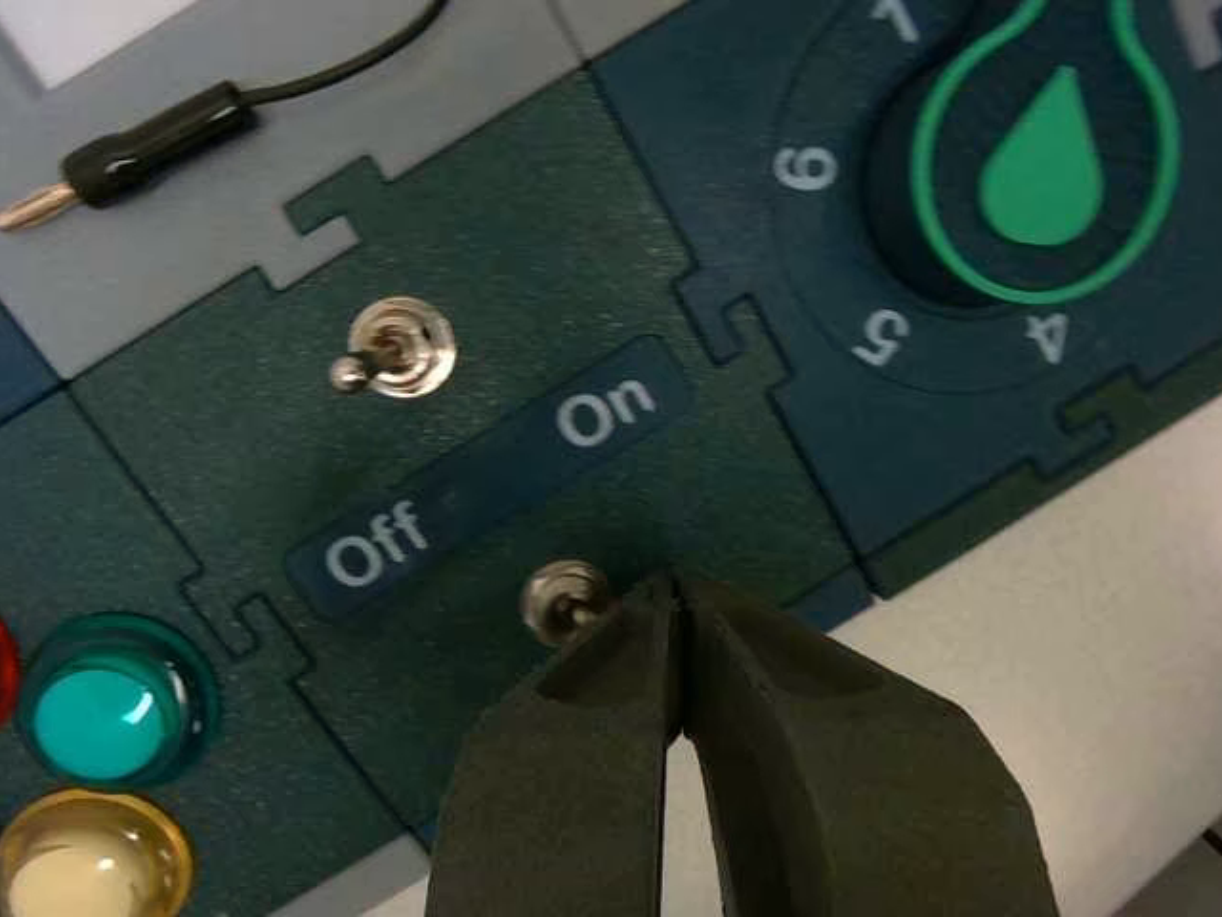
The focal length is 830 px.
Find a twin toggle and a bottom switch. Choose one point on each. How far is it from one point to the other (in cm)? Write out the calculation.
Twin toggle: at (390, 348), depth ≈ 13.3 cm
Bottom switch: at (564, 598), depth ≈ 14.5 cm
Offset in the image plane ≈ 5.0 cm
Depth offset = 14.5 - 13.3 = 1.2 cm
Total distance = sqrt(offset in the image plane^2 + depth offset^2) = sqrt(5.0^2 + 1.2^2) = 5.1 cm
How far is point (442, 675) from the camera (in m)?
0.146
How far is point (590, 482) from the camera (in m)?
0.142
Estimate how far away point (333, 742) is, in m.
0.147
